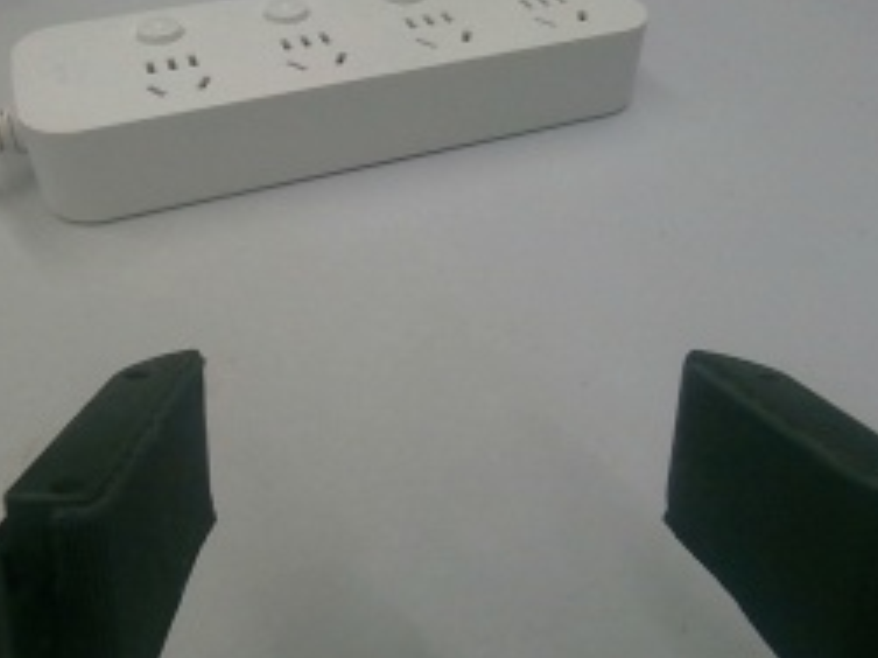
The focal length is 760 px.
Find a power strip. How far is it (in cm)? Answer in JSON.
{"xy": [190, 103], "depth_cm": 21.2}
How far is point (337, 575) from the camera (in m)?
0.152
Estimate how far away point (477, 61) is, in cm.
23.2
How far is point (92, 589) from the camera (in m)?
0.065
